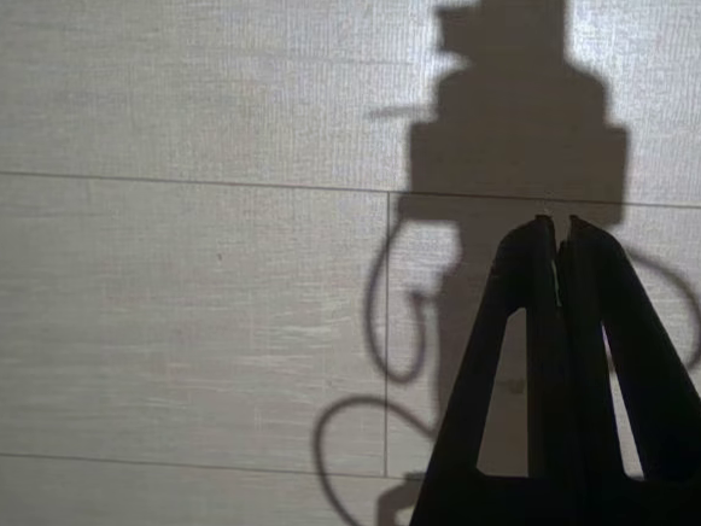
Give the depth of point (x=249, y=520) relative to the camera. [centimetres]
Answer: Looks like 57.0 cm.
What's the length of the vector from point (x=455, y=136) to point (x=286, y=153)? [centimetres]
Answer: Close to 10.5 cm.
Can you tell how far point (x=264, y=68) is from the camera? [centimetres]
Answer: I'd estimate 48.7 cm.
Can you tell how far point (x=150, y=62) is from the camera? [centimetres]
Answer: It's about 50.0 cm away.
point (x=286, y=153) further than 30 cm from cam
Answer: yes
